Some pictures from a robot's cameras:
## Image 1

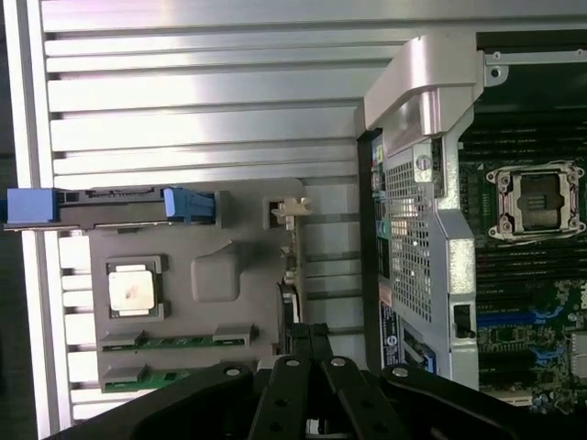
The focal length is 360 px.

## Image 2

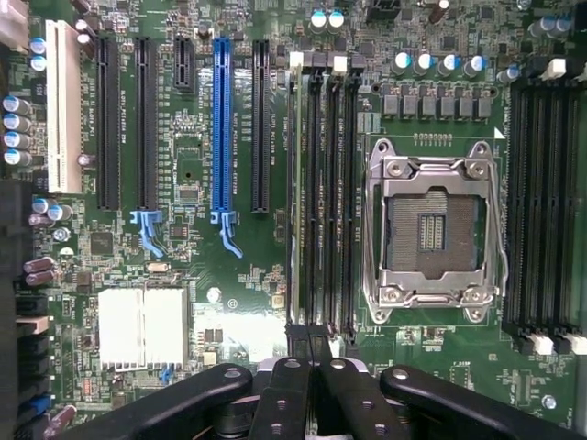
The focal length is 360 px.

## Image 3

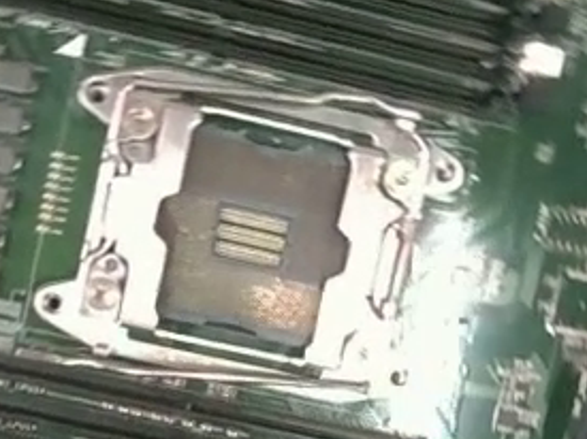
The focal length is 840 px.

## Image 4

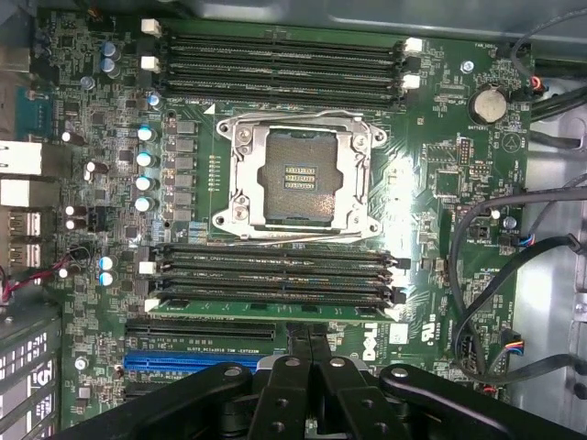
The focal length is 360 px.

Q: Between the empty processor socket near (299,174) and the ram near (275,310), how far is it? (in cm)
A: 8.1
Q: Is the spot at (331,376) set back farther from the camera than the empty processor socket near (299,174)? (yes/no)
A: no
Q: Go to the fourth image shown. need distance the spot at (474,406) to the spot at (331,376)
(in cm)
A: 3.6
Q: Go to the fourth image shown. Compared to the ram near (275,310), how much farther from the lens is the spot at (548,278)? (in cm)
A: 3.5
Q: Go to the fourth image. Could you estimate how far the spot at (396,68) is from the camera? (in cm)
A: 20.9
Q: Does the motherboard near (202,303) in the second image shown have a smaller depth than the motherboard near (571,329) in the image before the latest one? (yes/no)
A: yes
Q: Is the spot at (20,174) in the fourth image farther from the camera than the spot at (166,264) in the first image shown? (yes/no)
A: no
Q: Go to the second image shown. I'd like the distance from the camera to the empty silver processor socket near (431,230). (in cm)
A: 19.9
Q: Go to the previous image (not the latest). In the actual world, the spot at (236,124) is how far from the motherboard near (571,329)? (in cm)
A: 10.6
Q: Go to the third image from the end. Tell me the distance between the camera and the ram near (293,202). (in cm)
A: 19.8
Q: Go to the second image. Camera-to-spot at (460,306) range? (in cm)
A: 20.1
